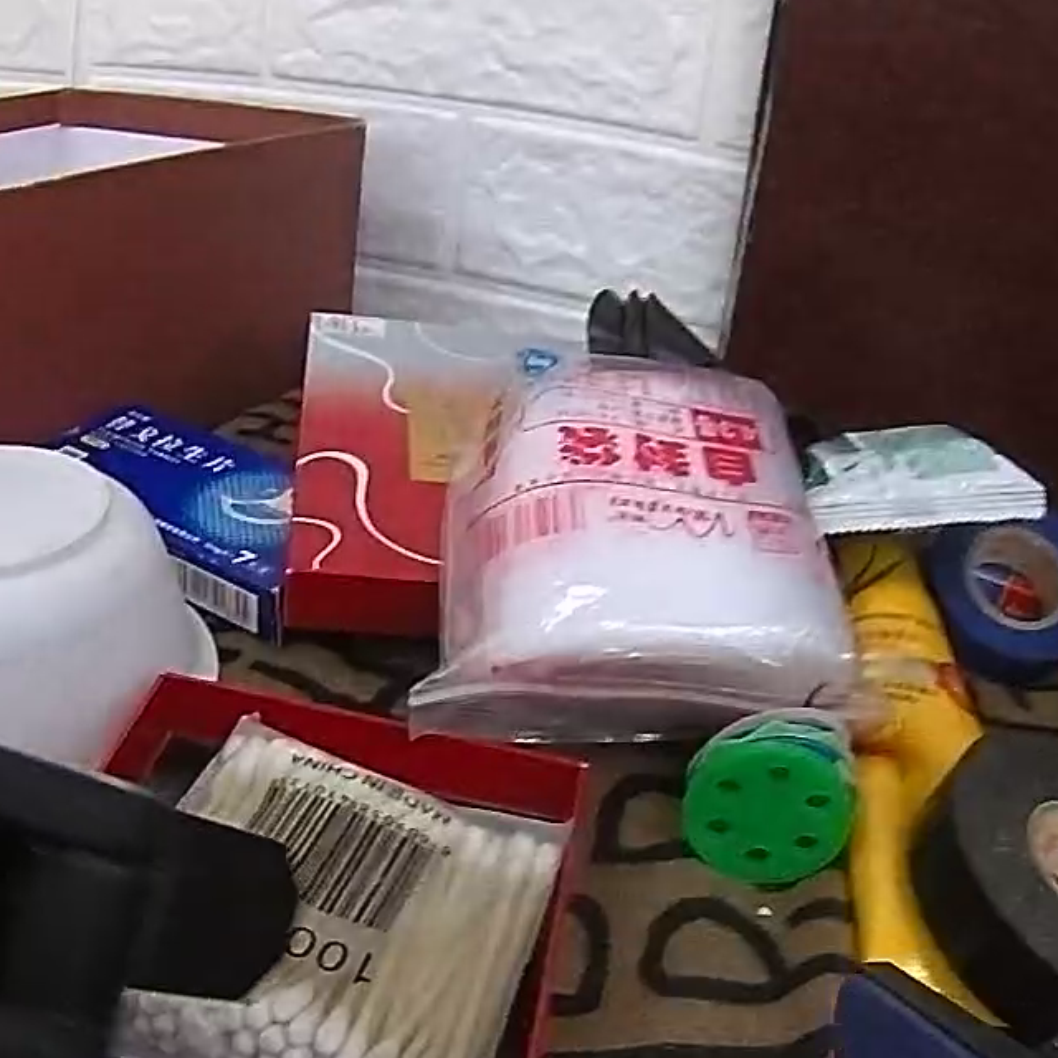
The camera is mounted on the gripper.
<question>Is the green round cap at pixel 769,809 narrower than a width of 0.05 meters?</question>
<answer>yes</answer>
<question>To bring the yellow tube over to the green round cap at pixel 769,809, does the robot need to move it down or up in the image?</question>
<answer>down</answer>
